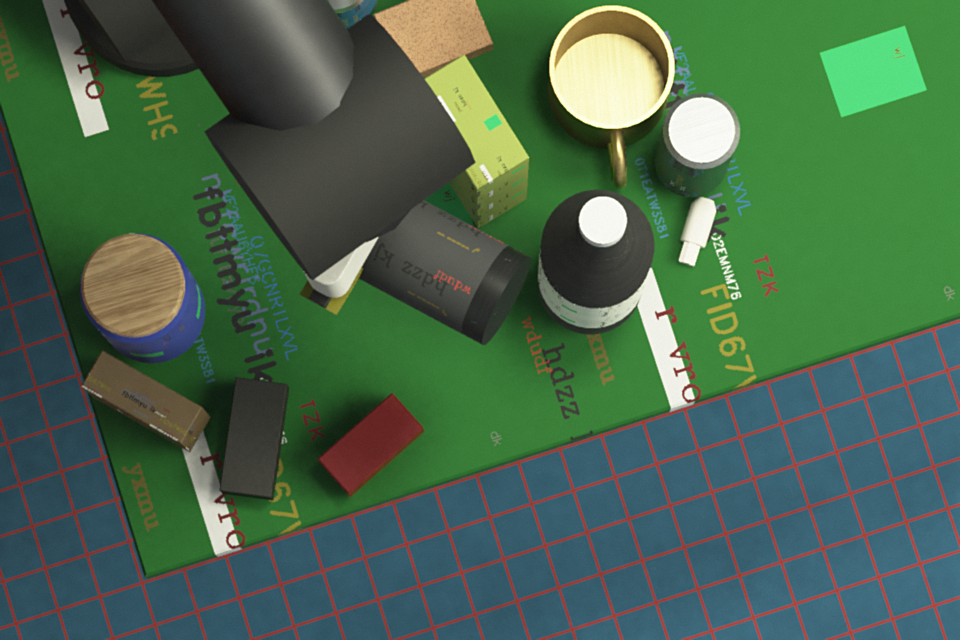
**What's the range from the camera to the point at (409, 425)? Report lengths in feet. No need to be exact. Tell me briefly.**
8 ft from the camera.

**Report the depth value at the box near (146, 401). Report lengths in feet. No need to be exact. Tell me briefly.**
8 ft.

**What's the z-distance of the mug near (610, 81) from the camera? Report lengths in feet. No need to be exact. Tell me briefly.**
The mug near (610, 81) sits about 9 ft away.

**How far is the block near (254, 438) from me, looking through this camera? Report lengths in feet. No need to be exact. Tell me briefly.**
I'd say 8 ft.

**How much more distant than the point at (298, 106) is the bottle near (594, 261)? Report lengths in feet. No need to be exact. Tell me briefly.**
That's about 1 ft.

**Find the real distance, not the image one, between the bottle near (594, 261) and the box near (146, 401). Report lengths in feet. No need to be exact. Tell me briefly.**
Around 1 ft.

